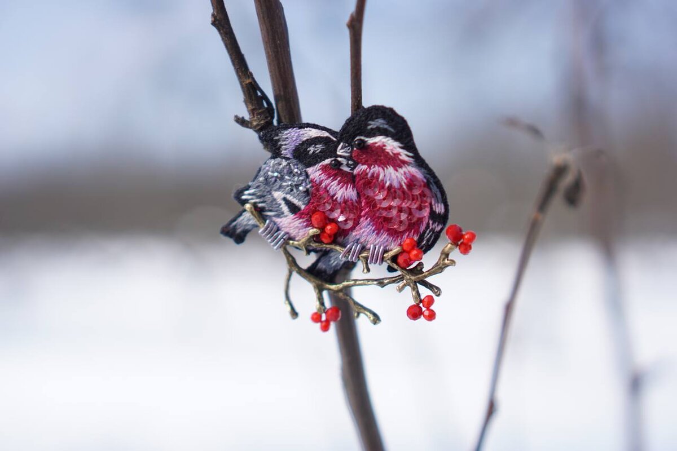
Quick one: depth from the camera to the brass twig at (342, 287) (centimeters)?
15cm

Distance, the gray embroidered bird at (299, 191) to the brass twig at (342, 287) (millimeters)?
27mm

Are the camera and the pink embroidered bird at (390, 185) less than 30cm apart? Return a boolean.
True

